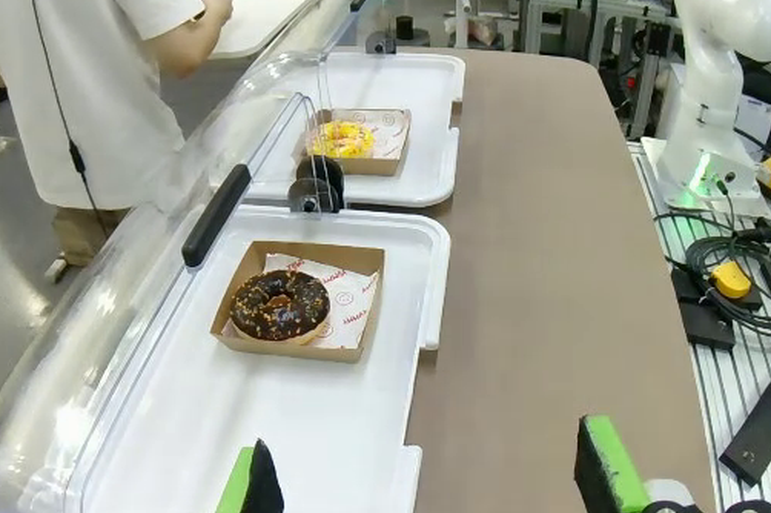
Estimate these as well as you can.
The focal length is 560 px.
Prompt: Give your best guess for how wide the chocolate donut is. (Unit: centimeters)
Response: 9.2

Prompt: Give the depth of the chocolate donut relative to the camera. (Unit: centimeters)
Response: 51.1

